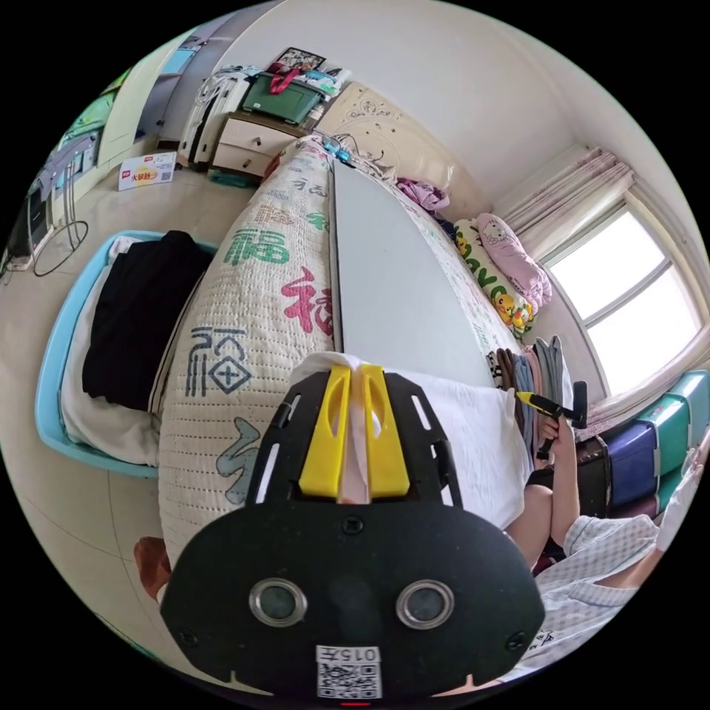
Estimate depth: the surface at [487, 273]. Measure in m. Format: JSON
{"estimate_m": 1.299}
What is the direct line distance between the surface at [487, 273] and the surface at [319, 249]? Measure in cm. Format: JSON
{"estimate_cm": 147.9}
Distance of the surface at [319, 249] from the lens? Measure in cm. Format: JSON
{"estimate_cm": 34.8}
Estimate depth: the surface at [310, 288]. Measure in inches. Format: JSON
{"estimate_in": 11.2}
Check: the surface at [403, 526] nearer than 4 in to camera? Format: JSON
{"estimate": true}
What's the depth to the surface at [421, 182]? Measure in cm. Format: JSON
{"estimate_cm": 149.2}
